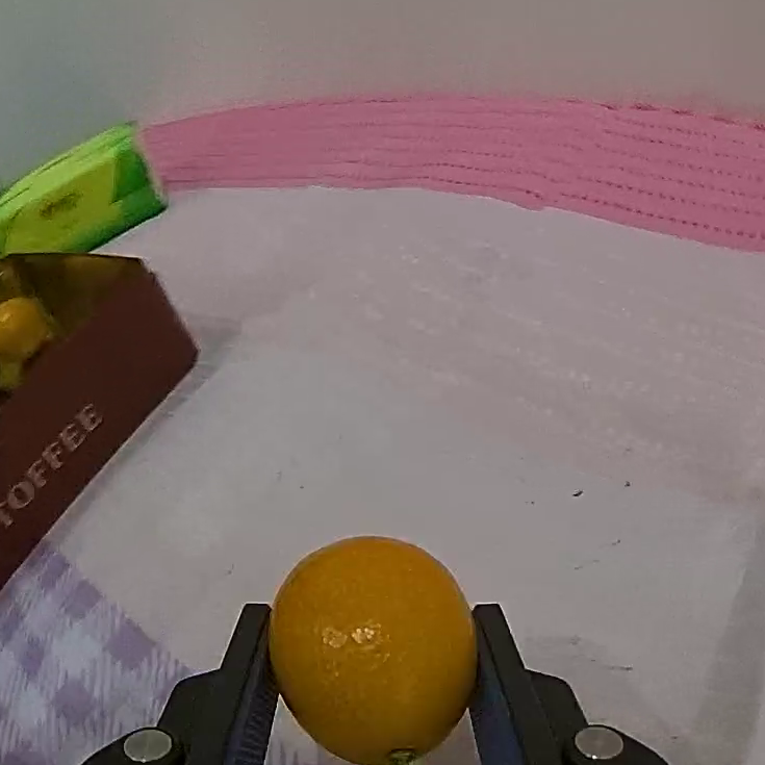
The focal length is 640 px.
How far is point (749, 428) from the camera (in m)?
0.170
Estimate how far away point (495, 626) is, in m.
0.108
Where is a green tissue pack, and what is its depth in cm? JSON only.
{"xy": [94, 192], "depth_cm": 39.3}
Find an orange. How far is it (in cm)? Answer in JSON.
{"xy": [372, 623], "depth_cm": 9.8}
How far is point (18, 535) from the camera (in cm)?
22.2
